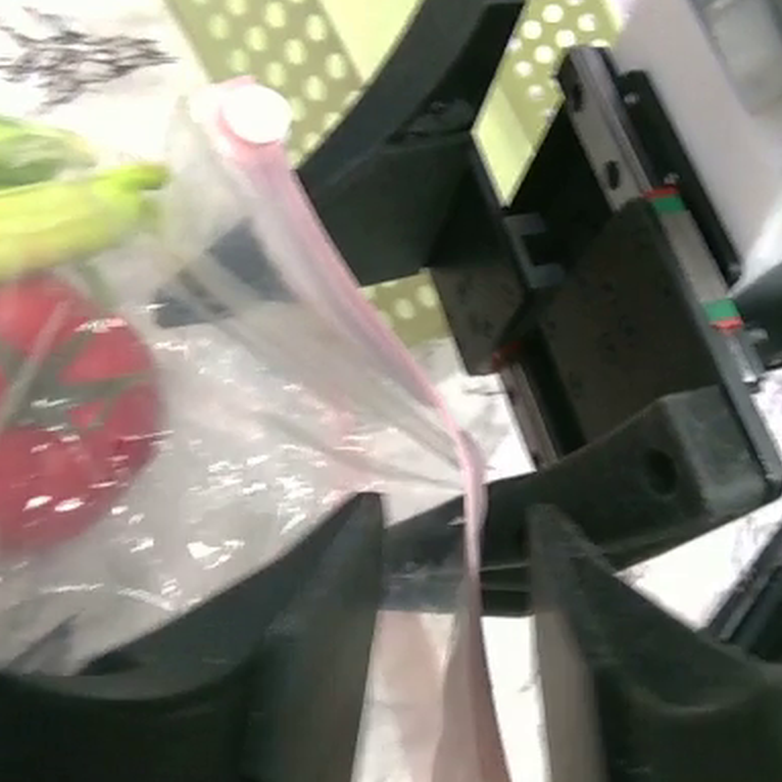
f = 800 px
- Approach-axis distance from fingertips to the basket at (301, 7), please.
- 0.217m
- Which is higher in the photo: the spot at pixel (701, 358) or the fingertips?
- the spot at pixel (701, 358)
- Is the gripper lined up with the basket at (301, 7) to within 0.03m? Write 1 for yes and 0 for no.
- 0
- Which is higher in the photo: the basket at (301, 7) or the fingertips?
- the basket at (301, 7)
